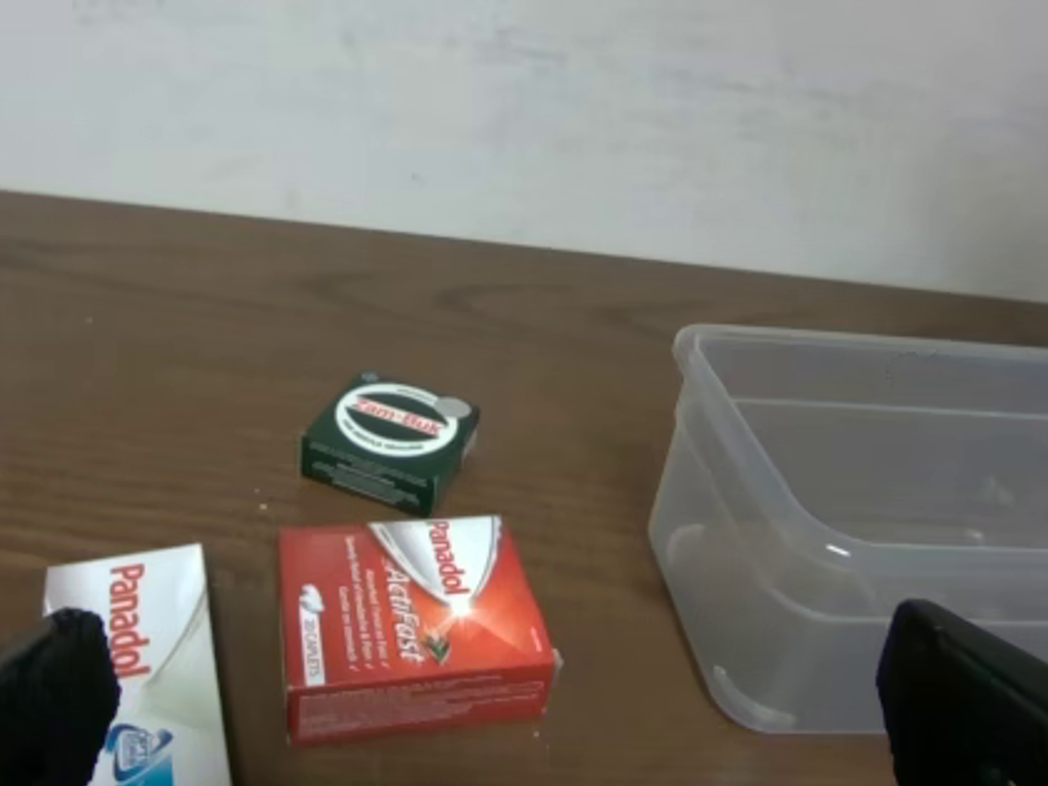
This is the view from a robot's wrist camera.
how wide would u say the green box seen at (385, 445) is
2.7 in.

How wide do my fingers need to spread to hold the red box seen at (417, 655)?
3.4 in.

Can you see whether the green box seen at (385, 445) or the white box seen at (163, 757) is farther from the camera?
The green box.

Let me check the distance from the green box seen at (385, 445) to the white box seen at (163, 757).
6.3 in.

